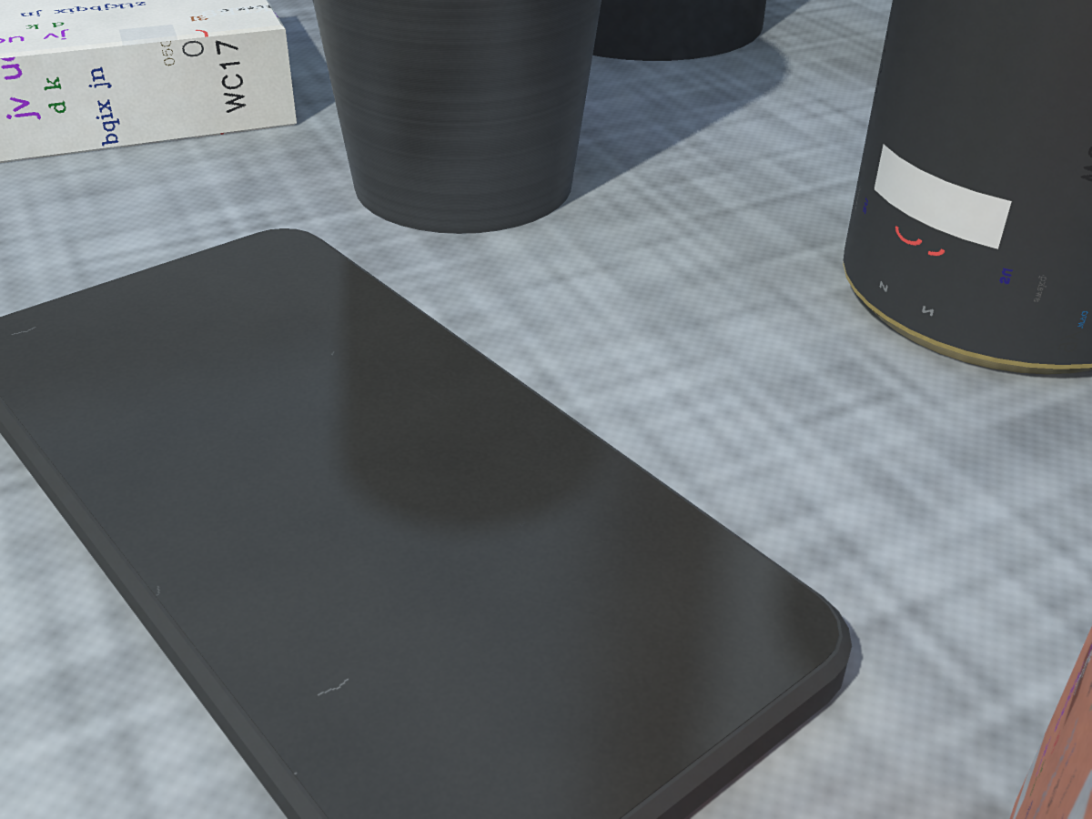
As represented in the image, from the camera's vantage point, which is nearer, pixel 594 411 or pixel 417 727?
pixel 417 727

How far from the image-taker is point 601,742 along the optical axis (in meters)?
0.140

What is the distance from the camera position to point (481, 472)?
0.181 meters

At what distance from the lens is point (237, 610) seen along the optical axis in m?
0.157

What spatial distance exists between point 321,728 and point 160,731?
25 millimetres

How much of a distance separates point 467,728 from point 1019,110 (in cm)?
13.4

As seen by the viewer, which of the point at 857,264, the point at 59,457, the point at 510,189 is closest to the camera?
the point at 59,457

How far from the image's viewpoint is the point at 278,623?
15.5cm

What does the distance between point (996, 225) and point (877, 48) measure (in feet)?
0.610

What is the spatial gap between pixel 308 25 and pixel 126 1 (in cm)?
7.8

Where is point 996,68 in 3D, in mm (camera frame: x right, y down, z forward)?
(74, -56, 189)

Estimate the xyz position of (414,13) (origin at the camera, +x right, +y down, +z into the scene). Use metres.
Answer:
(-0.026, -0.078, 0.227)

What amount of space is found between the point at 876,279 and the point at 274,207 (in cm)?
13.9

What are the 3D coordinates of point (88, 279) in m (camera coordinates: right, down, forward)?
(-0.097, -0.027, 0.243)

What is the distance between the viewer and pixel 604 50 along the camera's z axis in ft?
1.164

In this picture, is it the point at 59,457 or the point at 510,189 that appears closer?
the point at 59,457

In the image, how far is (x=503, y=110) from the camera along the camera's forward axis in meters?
0.243

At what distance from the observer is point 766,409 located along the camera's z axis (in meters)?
0.210

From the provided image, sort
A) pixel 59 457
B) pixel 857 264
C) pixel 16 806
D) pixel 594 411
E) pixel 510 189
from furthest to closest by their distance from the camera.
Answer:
pixel 510 189 > pixel 857 264 > pixel 594 411 > pixel 59 457 > pixel 16 806

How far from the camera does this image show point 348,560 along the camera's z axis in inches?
6.50

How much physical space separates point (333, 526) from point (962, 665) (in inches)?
3.65

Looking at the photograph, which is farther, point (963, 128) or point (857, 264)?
point (857, 264)

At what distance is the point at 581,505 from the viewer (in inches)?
6.91
